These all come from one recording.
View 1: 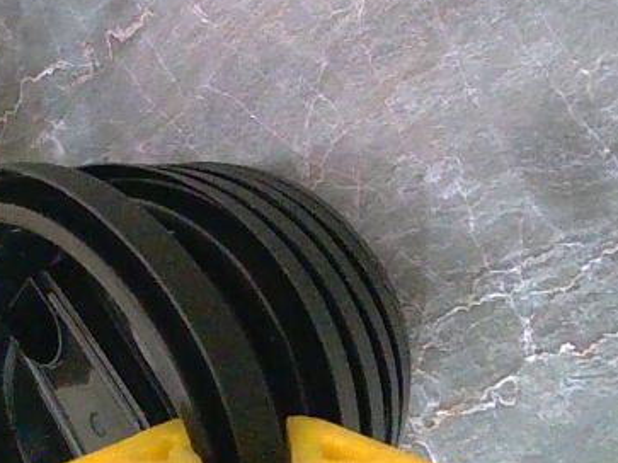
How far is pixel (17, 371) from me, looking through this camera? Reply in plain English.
It's about 5.2 in away.
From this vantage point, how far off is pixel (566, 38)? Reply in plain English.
Estimated at 5.6 in.
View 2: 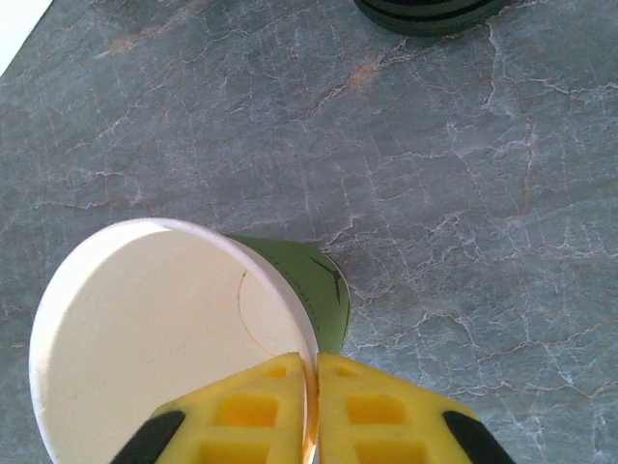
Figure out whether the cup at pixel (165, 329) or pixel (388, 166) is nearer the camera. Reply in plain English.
The cup at pixel (165, 329), I think.
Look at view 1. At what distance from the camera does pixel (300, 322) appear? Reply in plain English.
Looks like 4.0 in.
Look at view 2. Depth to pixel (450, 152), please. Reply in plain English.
7.0 in or so.
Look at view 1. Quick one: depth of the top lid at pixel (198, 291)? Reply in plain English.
Close to 3.2 in.
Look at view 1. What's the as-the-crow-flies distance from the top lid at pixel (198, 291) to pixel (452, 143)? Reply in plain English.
Estimated: 3.5 in.
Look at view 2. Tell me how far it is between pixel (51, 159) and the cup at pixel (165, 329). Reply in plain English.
~7.9 in
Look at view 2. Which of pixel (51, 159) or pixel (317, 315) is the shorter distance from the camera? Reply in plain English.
pixel (317, 315)
